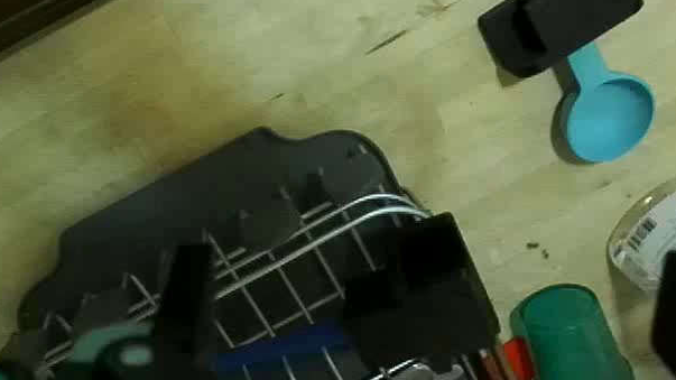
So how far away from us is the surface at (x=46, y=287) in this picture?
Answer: Roughly 59.4cm from the viewpoint.
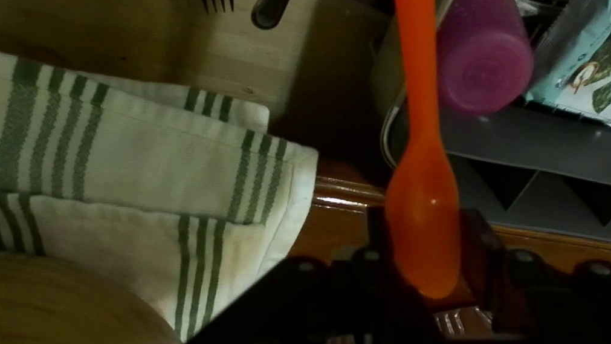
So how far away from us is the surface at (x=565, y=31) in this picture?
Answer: Roughly 29.7cm from the viewpoint.
